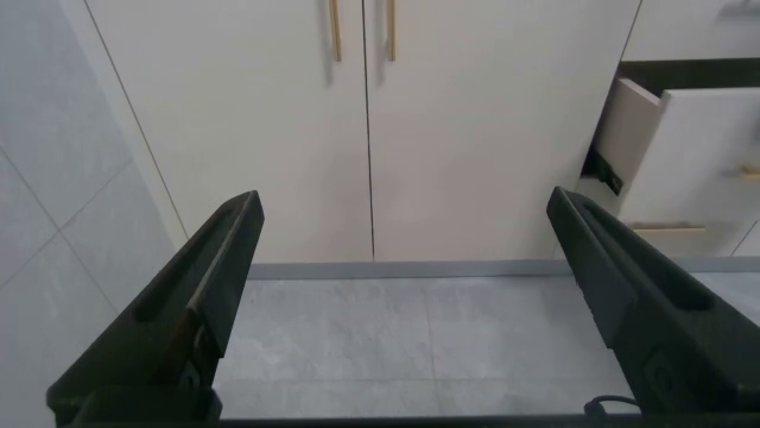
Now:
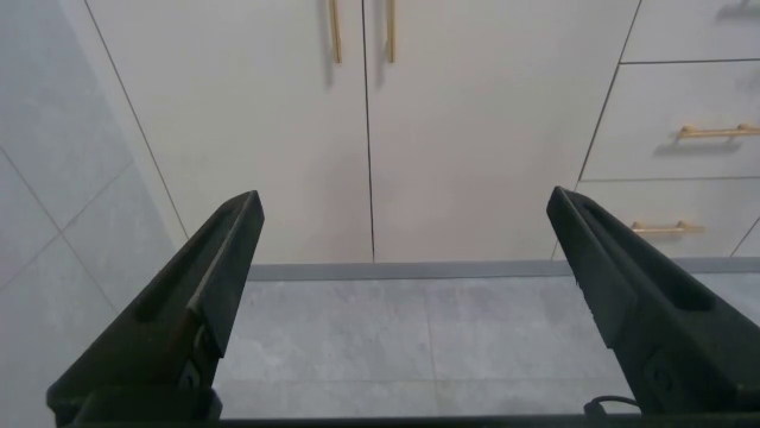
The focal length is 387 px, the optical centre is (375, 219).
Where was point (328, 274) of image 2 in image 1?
[328, 272]
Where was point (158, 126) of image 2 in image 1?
[157, 125]
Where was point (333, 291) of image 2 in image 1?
[332, 290]
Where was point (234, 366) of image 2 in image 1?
[234, 365]
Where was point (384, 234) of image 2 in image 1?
[384, 233]
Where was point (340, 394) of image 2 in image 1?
[339, 393]
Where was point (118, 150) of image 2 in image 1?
[117, 148]
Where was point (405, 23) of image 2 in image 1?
[405, 21]
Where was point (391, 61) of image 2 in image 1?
[391, 59]
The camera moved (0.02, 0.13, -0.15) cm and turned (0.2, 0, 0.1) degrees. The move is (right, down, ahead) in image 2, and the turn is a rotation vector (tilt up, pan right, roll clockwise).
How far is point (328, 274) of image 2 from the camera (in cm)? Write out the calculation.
Match in image 1: (328, 272)
Lens distortion: small
Without the rotation = (328, 272) rotated by (-0.2, 0, -0.1) degrees = (328, 273)
Parallax in y = 273 - 274 = -1 px, too small to triangulate
Depth ~ 97.7 cm
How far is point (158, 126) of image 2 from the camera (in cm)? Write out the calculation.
Match in image 1: (157, 125)
Lens distortion: small
Without the rotation = (157, 125) rotated by (-0.2, 0, -0.1) degrees = (157, 127)
Parallax in x = 157 - 158 = -1 px, too small to triangulate
Depth ~ 67.0 cm
